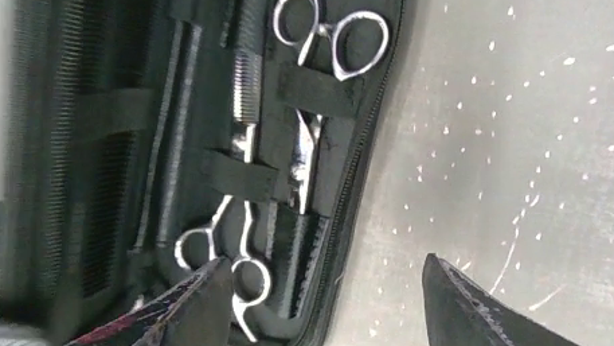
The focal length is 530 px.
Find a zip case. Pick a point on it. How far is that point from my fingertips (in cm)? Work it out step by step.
Where the fingertips would meet: pixel (328, 268), depth: about 14.9 cm
Zip case: pixel (211, 18), depth: about 25.4 cm
Forward = object depth - fingertip depth = 25.4 - 14.9 = 10.5 cm
Right of the fingertips: about -5.9 cm
Down from the fingertips: about -10.6 cm
Total distance = sqrt(forward^2 + right^2 + down^2) = sqrt(10.5^2 + (-5.9)^2 + (-10.6)^2) = 16.0 cm
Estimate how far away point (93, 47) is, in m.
0.211
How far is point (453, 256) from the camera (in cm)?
23.6
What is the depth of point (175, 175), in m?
0.272
